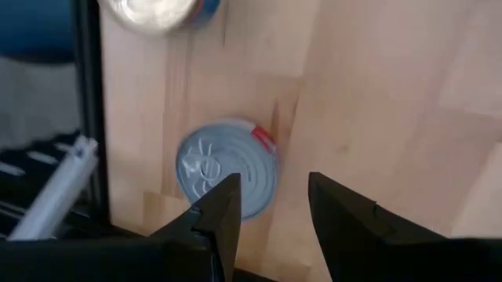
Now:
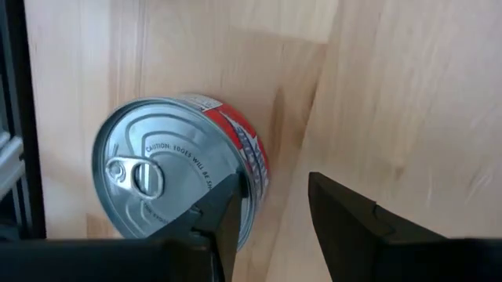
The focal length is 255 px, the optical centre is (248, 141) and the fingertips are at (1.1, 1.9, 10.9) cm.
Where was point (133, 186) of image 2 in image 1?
[200, 172]
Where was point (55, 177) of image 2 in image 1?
[119, 166]
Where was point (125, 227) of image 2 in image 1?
[190, 196]
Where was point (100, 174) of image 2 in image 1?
[179, 164]
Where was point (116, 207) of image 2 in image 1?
[186, 184]
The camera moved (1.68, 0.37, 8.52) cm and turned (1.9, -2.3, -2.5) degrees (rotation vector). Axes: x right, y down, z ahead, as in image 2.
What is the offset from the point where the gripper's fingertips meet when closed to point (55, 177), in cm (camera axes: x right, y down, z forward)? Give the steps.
Match in image 1: (119, 166)
Lens distortion: small
With the camera's turn undone = (119, 166) rotated by (-1.9, 2.3, 2.5) degrees = (130, 169)
Shift in x = 130 - 55 = 75 px
Pixels from centre = 130 - 248 = -118 px
Depth = (focal length * move right - pixels from centre * move ahead) / shift = (255 * 1.68 - (-118) * 8.52) / 75 = (428.4 - (-1005.36)) / 75 = 1433.76 / 75 = 19.1 cm
Right of the camera ~ -14.7 cm
Down from the camera ~ 2.8 cm
From the fingertips = (right, down, depth) - fingertips = (-14.7, 2.8, 19.1) - (1.1, 1.9, 10.9) = (-15.8, 0.9, 8.2) cm
Between the fingers? no
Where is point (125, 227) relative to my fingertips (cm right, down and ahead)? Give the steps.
Match in image 1: (190, 196)
Lens distortion: small
With the camera's turn undone = (190, 196) rotated by (-1.9, 2.3, 2.5) degrees = (198, 202)
Shift in x = 198 - 125 = 73 px
Pixels from centre = 198 - 248 = -50 px
Depth = (focal length * move right - pixels from centre * move ahead) / shift = (255 * 1.68 - (-50) * 8.52) / 73 = (428.4 - (-426)) / 73 = 854.4 / 73 = 11.7 cm
Right of the camera = (x - centre x) * depth / focal length = (125 - 248) * 11.7 / 255 = -5.6 cm
Down from the camera = (y - centre y) * depth / focal length = (227 - 141) * 11.7 / 255 = 3.9 cm
From the fingertips = (right, down, depth) - fingertips = (-5.6, 3.9, 11.7) - (1.1, 1.9, 10.9) = (-6.7, 2.0, 0.8) cm
Between the fingers? no
